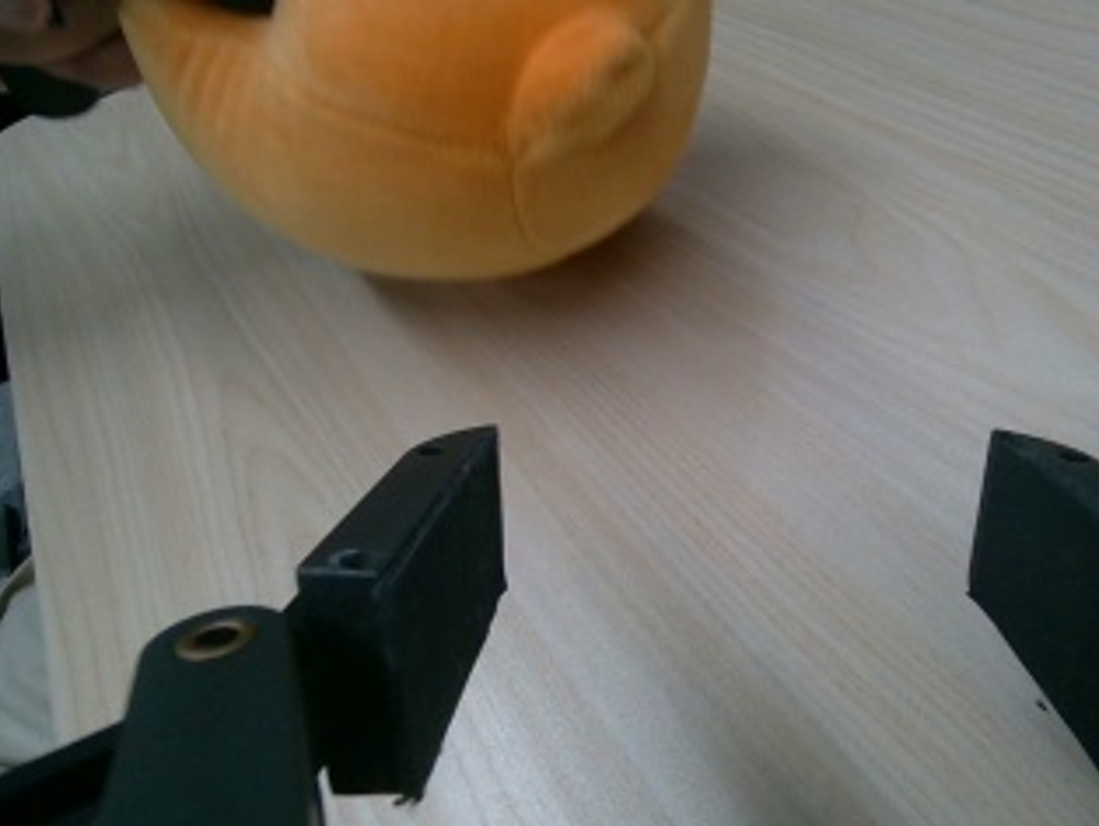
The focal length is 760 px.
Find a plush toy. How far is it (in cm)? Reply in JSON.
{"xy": [432, 106], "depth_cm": 16.3}
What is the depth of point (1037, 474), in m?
0.085
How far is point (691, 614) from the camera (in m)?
0.161
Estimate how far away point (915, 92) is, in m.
0.258
